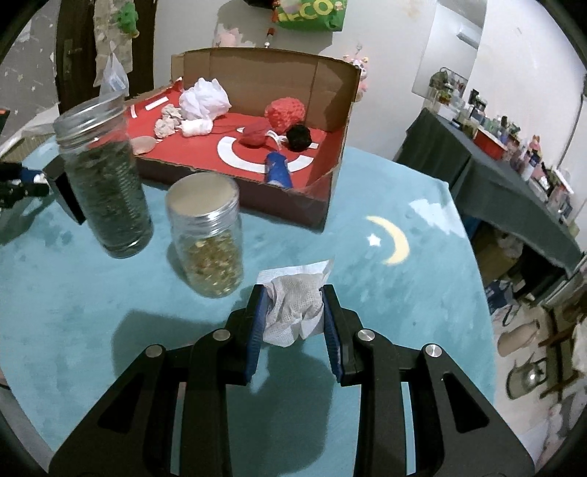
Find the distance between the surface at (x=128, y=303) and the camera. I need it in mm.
Approximately 132 mm

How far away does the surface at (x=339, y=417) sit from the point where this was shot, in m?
Approximately 0.105 m

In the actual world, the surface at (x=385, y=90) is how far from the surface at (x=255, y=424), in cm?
Approximately 133.7 cm

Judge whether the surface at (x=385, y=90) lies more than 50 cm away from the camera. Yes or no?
Yes

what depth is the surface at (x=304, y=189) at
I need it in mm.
Approximately 175 mm

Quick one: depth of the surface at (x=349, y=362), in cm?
Approximately 6.8 cm

